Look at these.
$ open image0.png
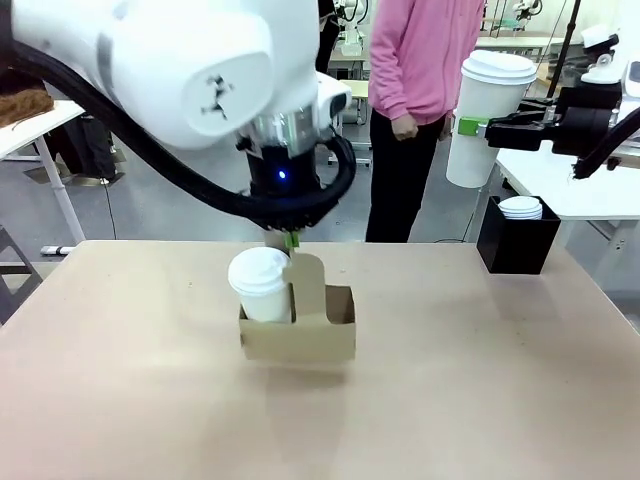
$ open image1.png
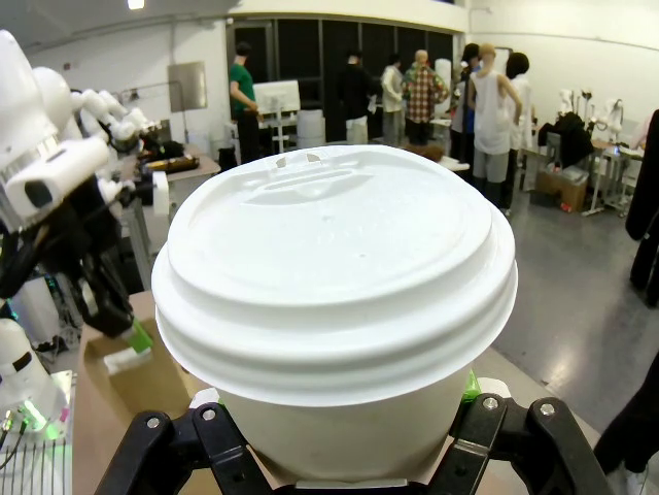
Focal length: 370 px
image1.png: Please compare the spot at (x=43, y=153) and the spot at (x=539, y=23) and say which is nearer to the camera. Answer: Checking the spot at (x=43, y=153) against the spot at (x=539, y=23), the one with less depth is the spot at (x=43, y=153).
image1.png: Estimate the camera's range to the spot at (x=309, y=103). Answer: From where the picture was taken, the spot at (x=309, y=103) is about 6.21 meters away.
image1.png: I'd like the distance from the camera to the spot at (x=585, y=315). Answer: From where the picture was taken, the spot at (x=585, y=315) is about 2.10 meters away.
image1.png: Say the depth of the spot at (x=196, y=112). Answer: The range from the camera to the spot at (x=196, y=112) is 5.66 meters.
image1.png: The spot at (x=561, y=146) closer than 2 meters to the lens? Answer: no
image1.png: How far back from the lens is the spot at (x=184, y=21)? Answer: The distance between the lens and the spot at (x=184, y=21) is 4.93 meters.
